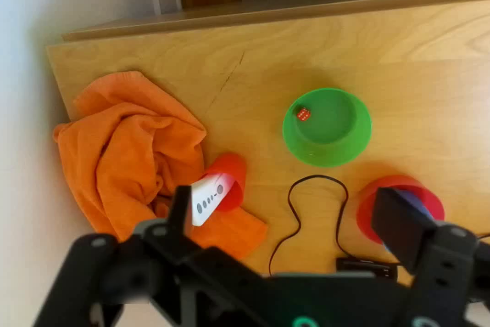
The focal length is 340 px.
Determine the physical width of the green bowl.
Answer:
4.7 inches.
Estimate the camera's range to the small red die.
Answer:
19.4 inches.
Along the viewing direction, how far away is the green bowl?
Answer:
20.5 inches.
